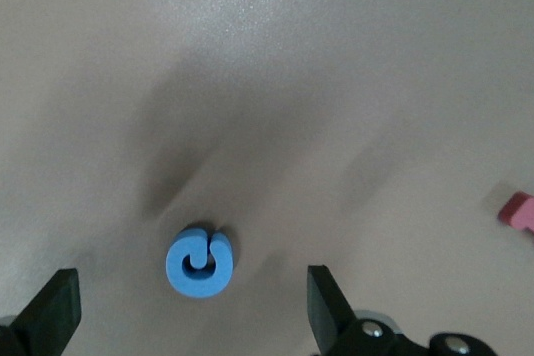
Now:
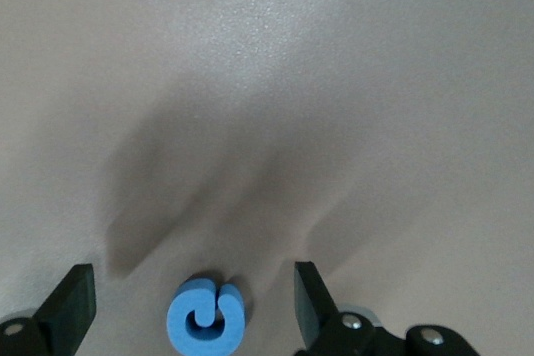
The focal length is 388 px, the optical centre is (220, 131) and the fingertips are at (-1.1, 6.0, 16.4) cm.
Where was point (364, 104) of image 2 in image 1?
[337, 77]
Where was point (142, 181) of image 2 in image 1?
[143, 144]
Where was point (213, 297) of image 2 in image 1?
[205, 243]
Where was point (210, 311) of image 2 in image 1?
[203, 255]
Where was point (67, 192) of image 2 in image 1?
[76, 156]
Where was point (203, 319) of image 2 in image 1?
[197, 262]
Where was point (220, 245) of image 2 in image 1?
[213, 200]
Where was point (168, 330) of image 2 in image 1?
[167, 272]
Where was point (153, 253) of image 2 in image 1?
[153, 207]
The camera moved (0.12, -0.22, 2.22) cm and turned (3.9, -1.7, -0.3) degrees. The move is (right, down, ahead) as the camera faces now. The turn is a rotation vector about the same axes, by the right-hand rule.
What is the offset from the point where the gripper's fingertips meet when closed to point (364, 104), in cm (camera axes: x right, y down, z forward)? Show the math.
In image 1: (337, 77)
Lens distortion: small
Without the rotation = (337, 77) rotated by (-3.9, 1.7, 0.3) degrees = (349, 104)
Disparity in x = 349 - 364 = -15 px
Pixels from centre = 349 - 220 = 129 px
Depth = (focal length * move right - pixels from centre * move ahead) / disparity = (388 * 0.12 - 129 * 2.22) / (-15) = (46.56 - 286.38) / (-15) = -239.82 / (-15) = 16.0 cm
Right of the camera = (x - centre x) * depth / focal length = (364 - 220) * 16.0 / 388 = 5.9 cm
Down from the camera = (y - centre y) * depth / focal length = (104 - 131) * 16.0 / 388 = -1.1 cm
From the fingertips = (right, down, depth) - fingertips = (5.9, -1.1, 16.0) - (-1.1, 6.0, 16.4) = (7.0, -7.1, -0.4) cm
Between the fingers? no
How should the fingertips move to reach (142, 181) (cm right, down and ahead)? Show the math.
In image 1: (143, 144)
Lens distortion: small
Without the rotation = (143, 144) rotated by (-3.9, 1.7, 0.3) degrees = (154, 170)
Disparity in x = 154 - 142 = 12 px
Pixels from centre = 154 - 220 = -66 px
Depth = (focal length * move right - pixels from centre * move ahead) / disparity = (388 * 0.12 - (-66) * 2.22) / 12 = (46.56 - (-146.52)) / 12 = 193.08 / 12 = 16.1 cm
Right of the camera = (x - centre x) * depth / focal length = (142 - 220) * 16.1 / 388 = -3.2 cm
Down from the camera = (y - centre y) * depth / focal length = (181 - 131) * 16.1 / 388 = 2.1 cm
From the fingertips = (right, down, depth) - fingertips = (-3.2, 2.1, 16.1) - (-1.1, 6.0, 16.4) = (-2.1, -3.9, -0.3) cm
Between the fingers? no
